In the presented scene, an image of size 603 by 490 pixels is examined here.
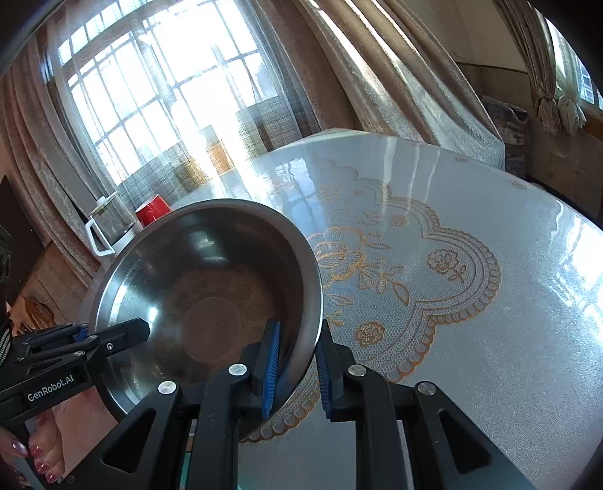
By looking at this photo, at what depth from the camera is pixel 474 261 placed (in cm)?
16.4

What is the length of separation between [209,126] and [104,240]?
0.66 metres

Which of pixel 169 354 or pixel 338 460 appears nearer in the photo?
pixel 338 460

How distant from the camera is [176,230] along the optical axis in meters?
0.17

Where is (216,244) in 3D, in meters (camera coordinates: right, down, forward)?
(-0.063, -0.015, 0.175)

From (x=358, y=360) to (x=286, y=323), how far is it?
2.31 inches

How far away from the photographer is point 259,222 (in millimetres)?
152

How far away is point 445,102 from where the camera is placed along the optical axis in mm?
708

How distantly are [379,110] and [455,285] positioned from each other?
0.79m

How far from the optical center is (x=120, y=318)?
0.14 m

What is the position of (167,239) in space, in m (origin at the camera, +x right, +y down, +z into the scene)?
(-0.105, -0.019, 0.167)

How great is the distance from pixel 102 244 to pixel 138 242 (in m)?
0.50

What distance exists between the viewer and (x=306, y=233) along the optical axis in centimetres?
28.3

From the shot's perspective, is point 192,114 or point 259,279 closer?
point 259,279

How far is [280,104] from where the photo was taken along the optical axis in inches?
33.27

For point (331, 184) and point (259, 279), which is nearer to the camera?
point (259, 279)

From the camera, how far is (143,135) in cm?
94.9

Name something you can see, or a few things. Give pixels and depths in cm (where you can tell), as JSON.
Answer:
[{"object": "steel bowl", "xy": [202, 287], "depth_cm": 18.0}, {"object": "lace-patterned table", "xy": [471, 301]}]
